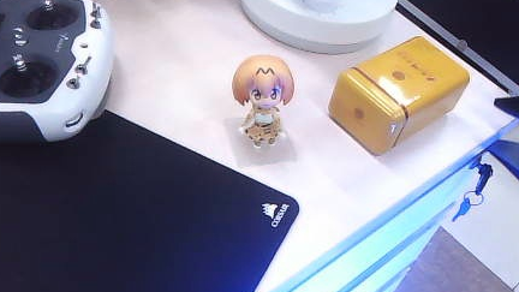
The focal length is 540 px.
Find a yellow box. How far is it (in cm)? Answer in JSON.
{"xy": [387, 97], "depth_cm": 54.2}
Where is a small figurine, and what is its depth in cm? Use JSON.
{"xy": [263, 83], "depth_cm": 47.5}
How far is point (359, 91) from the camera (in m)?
0.546
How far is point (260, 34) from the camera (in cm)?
66.3
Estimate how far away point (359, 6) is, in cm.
65.4
